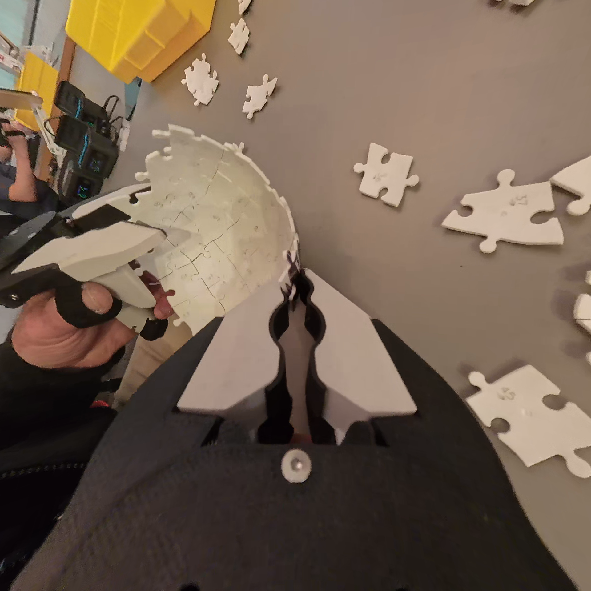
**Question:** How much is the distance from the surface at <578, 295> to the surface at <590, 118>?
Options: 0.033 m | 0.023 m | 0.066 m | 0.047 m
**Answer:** 0.066 m

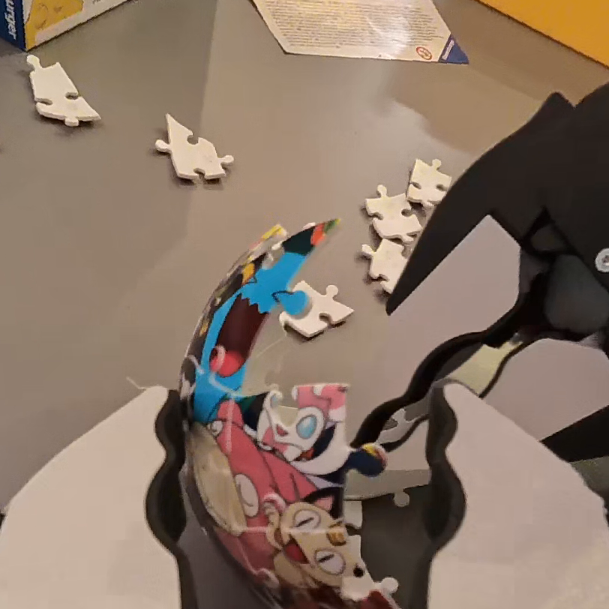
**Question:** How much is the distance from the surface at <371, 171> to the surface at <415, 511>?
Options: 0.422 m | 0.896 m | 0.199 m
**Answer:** 0.199 m

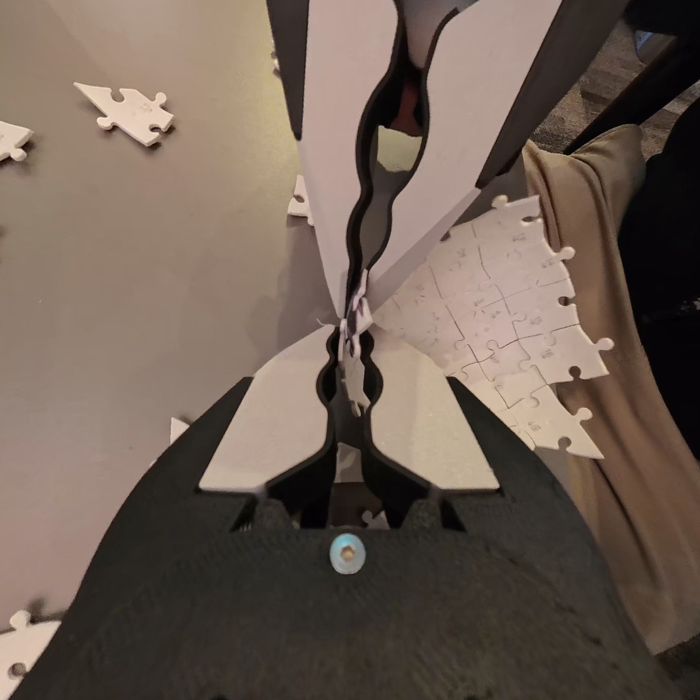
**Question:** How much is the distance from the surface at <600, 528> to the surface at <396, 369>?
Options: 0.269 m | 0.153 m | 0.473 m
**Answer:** 0.269 m

